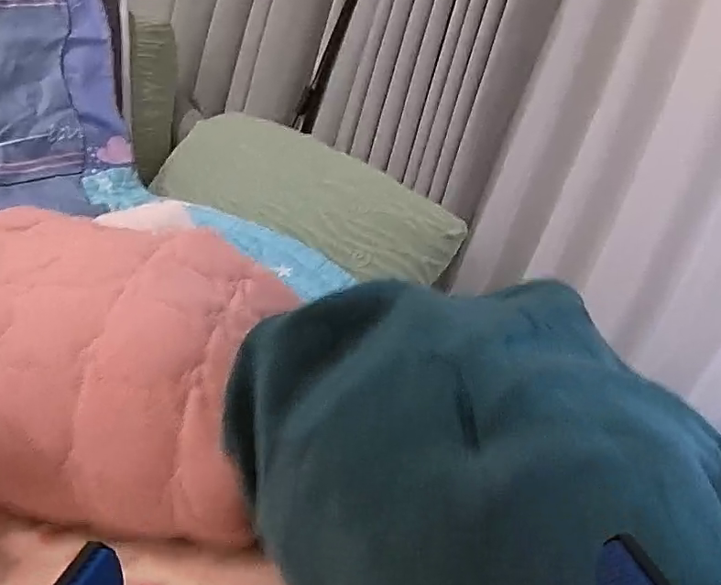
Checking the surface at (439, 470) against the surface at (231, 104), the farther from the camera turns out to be the surface at (231, 104).
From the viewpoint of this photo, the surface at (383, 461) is 17.4 centimeters away.
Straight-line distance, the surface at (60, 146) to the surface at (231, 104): 38.5 centimeters.
